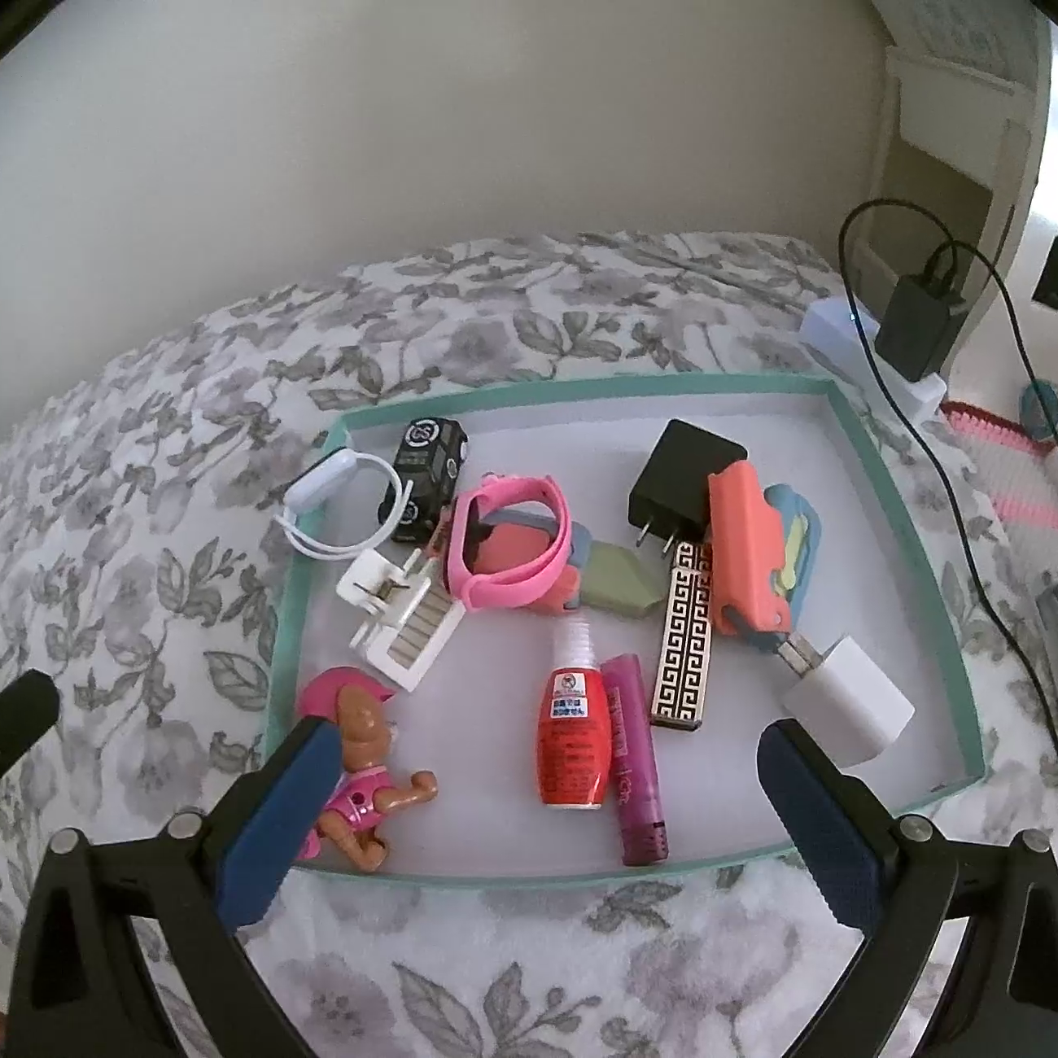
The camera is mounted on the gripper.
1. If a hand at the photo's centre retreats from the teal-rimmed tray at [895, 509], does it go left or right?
left
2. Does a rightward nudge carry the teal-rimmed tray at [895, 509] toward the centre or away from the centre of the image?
away from the centre
